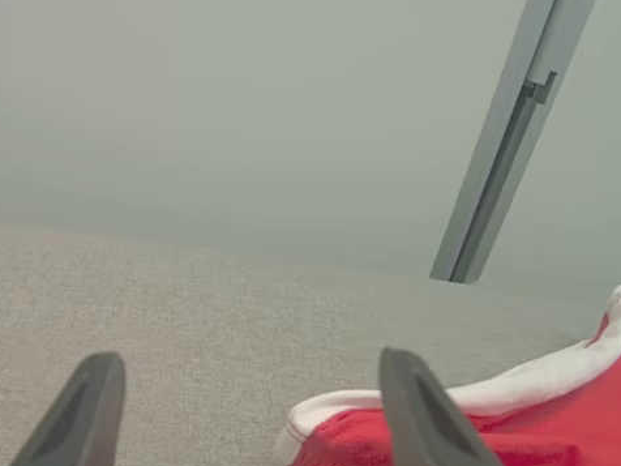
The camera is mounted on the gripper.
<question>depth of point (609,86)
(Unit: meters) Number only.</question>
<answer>0.757</answer>
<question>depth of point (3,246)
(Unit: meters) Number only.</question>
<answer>0.395</answer>
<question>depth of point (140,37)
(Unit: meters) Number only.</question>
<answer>0.644</answer>
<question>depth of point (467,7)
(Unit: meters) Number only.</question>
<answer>0.691</answer>
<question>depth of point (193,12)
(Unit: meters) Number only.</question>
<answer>0.644</answer>
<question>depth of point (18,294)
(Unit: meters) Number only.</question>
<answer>0.339</answer>
